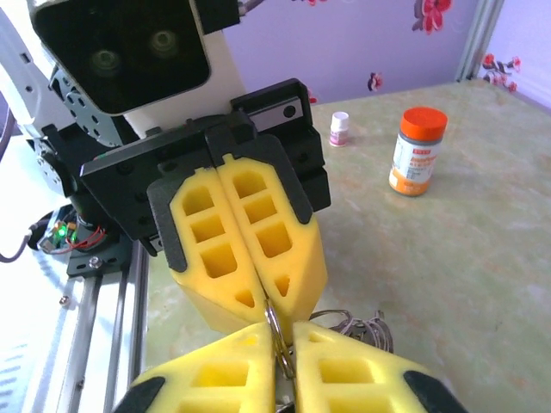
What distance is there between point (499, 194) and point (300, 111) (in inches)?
16.59

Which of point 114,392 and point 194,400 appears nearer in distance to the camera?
point 194,400

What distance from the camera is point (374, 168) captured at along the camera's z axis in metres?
0.511

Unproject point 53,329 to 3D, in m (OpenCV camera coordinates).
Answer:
(-0.229, 0.125, 0.340)

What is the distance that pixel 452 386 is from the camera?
0.281 m

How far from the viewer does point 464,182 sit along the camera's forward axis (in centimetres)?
47.5

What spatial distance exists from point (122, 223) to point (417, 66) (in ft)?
2.650

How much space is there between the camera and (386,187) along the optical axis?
1.563 ft

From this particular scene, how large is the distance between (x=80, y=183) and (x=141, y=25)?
12.66 inches

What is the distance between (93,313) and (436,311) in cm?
35.4

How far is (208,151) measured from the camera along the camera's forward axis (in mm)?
132

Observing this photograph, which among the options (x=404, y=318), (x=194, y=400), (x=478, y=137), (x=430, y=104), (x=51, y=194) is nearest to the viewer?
(x=194, y=400)

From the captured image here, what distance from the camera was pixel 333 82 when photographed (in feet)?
2.462

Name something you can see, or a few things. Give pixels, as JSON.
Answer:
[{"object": "keyring", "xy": [274, 330]}]

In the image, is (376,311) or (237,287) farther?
(376,311)

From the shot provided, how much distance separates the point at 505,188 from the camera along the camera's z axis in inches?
18.23

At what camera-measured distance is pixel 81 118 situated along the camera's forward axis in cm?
24.6

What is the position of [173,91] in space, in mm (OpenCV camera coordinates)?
(-35, -39, 113)
